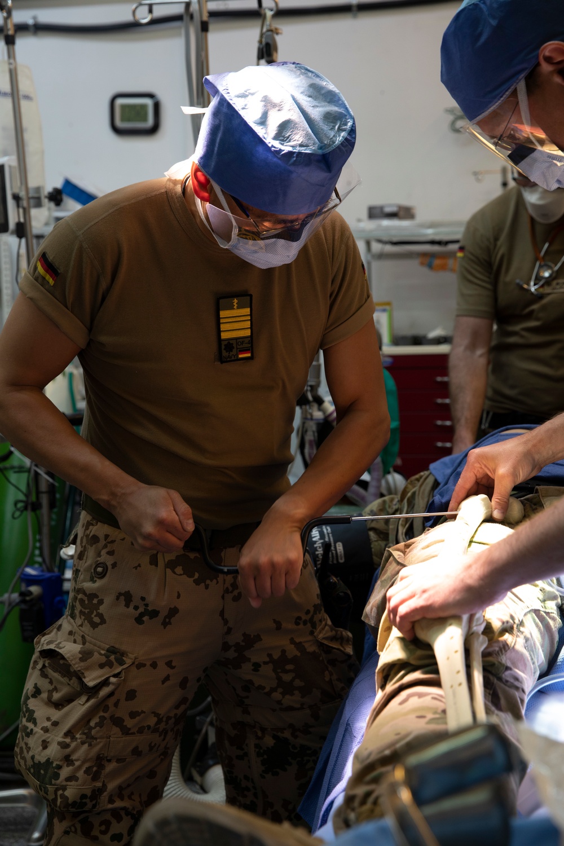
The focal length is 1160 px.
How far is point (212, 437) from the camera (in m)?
1.71
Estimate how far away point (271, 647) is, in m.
1.75
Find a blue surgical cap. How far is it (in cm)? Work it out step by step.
Position in the image: (276, 136)
Edges: (210, 106), (342, 167)
Apparent size = sqrt((342 - 210)^2 + (167 - 106)^2) = 145 px
Real size: about 19.5 cm
Depth = focal length * real size / apparent size = 1160 * 19.5 / 145 = 156.0 cm
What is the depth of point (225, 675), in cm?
178.6
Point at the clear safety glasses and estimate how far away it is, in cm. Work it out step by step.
Position in the image: (275, 223)
Edges: (214, 228), (359, 181)
Apparent size = sqrt((359 - 214)^2 + (228 - 181)^2) = 152 px
Real size: about 21.1 cm
Depth = focal length * real size / apparent size = 1160 * 21.1 / 152 = 161.0 cm
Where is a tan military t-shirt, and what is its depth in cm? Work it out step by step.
Position in the image: (177, 352)
Edges: (86, 207), (286, 487)
Apparent size = sqrt((286 - 86)^2 + (487 - 207)^2) = 344 px
Real size: about 50.2 cm
Depth = focal length * real size / apparent size = 1160 * 50.2 / 344 = 169.3 cm
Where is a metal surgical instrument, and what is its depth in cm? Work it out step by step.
Position in the image: (308, 529)
Edges: (201, 551), (455, 511)
Apparent size = sqrt((455 - 201)^2 + (551 - 511)^2) = 257 px
Real size: about 36.4 cm
Depth = focal length * real size / apparent size = 1160 * 36.4 / 257 = 164.3 cm
